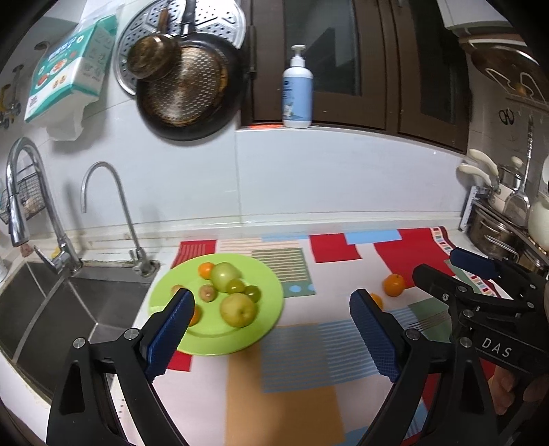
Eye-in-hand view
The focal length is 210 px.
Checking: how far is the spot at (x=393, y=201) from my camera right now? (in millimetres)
About 475mm.
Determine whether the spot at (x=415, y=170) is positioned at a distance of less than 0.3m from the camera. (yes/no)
No.
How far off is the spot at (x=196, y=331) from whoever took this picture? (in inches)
About 10.5in.
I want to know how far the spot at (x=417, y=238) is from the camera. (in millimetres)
About 458mm.
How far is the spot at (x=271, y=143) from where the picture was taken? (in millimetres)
About 391mm.
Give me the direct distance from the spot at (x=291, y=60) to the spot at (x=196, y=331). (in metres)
About 0.518m.
